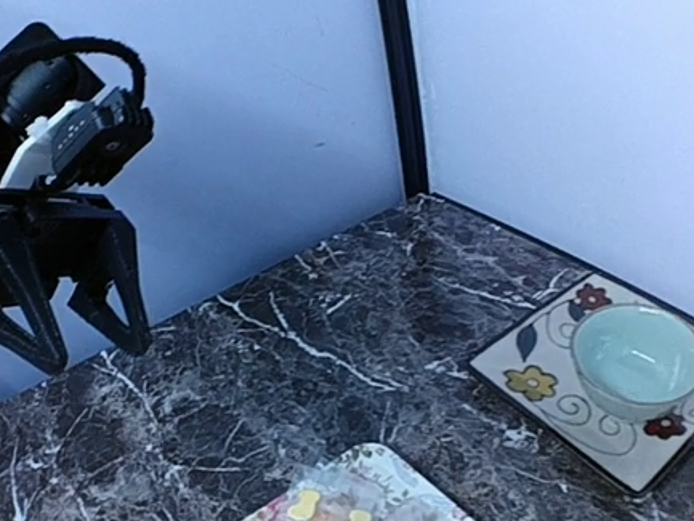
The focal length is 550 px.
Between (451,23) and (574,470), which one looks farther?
(451,23)

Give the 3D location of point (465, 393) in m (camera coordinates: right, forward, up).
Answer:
(0.110, 0.489, -0.122)

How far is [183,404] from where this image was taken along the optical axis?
1.719 ft

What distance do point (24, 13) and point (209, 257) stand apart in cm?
38.8

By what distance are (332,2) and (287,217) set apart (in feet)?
1.00

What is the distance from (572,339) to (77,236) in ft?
1.24

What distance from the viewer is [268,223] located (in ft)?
2.45

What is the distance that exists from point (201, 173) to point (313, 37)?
23.4 centimetres

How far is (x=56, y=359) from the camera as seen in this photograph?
0.23 meters

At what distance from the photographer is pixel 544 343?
0.51 metres

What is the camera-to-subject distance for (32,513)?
1.366 feet

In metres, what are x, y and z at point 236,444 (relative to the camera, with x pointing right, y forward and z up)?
(-0.099, 0.473, -0.167)

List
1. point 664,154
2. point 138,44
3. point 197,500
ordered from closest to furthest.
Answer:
1. point 197,500
2. point 664,154
3. point 138,44

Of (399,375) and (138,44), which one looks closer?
(399,375)

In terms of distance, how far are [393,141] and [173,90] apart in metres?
0.35

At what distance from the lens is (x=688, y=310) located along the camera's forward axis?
540 mm

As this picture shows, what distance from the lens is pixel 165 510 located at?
417 mm

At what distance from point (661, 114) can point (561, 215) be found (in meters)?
0.20

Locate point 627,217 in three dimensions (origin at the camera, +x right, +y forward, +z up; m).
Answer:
(0.320, 0.570, 0.050)

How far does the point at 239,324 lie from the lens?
0.62 meters

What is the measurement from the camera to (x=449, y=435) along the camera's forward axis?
45.3 cm

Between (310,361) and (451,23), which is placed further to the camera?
(451,23)

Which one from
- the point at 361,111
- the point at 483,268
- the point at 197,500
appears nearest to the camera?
the point at 197,500
